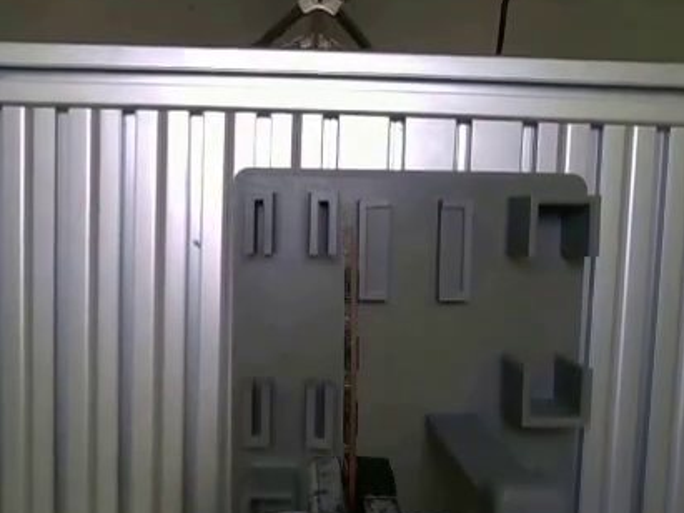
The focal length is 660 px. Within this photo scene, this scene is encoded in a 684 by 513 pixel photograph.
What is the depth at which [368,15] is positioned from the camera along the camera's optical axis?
1171 mm

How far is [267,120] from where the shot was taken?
1.274ft

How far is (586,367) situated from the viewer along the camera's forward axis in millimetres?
363

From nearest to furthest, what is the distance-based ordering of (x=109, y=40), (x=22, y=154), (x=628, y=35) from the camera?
(x=22, y=154) → (x=109, y=40) → (x=628, y=35)

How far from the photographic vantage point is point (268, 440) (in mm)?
364

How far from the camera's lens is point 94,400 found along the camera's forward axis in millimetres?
387

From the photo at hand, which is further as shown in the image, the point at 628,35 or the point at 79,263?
the point at 628,35

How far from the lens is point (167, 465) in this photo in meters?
0.388

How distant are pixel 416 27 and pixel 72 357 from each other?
96.9cm

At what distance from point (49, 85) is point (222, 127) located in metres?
0.104

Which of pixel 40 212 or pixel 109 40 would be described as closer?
pixel 40 212

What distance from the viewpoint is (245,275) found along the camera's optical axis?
37.9 cm

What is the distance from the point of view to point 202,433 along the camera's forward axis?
39.0 centimetres

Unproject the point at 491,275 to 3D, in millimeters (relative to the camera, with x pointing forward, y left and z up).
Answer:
(391, -87, -11)

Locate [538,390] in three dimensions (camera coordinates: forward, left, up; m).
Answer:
(0.396, -0.116, -0.080)

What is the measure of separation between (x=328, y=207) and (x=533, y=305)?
13.4cm

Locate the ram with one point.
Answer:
[345,338]

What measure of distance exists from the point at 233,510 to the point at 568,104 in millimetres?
311
